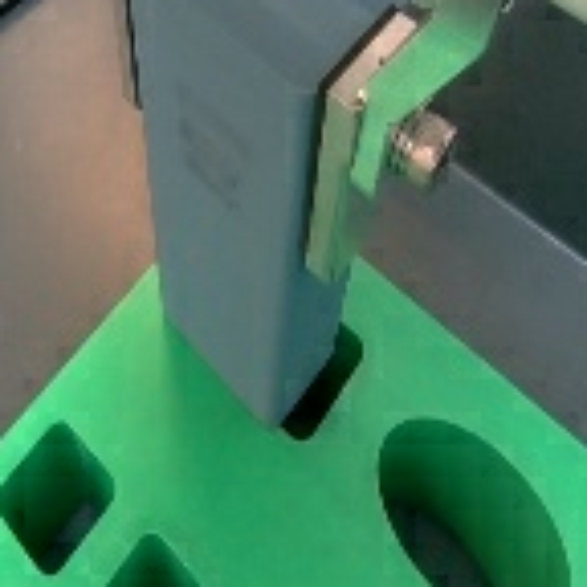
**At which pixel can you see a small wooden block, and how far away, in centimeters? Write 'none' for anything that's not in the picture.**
none

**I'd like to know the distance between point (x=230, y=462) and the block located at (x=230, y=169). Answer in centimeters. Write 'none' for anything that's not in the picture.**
7.8

